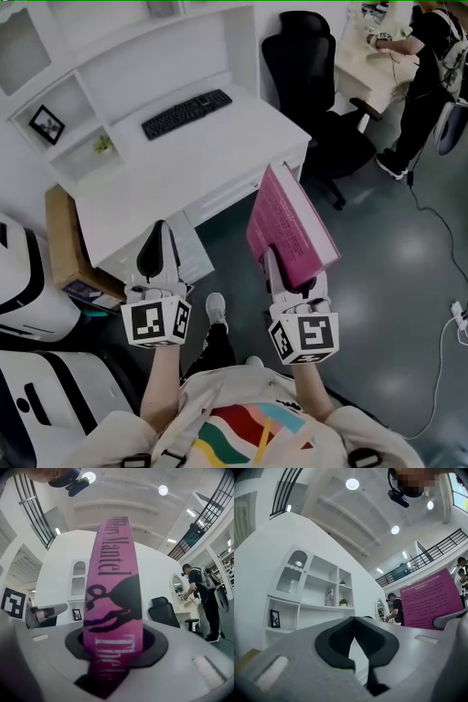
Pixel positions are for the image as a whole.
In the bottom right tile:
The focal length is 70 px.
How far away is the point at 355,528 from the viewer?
381.8cm

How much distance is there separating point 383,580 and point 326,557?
13.670 ft

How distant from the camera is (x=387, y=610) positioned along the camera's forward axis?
1986mm

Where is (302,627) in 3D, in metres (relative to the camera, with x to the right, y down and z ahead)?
(-0.551, 0.483, 0.627)

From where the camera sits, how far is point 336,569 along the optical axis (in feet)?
3.474

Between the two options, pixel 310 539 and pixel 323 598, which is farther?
pixel 310 539

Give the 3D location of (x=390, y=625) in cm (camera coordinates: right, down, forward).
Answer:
(4.7, 5.0, 7.1)

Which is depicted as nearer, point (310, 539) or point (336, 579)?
point (336, 579)

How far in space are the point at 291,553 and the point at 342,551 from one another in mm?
1413

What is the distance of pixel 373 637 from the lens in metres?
0.067

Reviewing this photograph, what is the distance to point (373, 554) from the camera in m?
5.486

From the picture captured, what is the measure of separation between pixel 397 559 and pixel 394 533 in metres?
2.149

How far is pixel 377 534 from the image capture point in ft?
13.744

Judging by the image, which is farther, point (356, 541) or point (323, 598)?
point (356, 541)

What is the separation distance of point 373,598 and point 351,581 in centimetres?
102.3

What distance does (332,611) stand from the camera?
964 mm

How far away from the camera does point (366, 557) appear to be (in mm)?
5723

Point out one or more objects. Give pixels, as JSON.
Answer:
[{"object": "book", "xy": [429, 601]}]
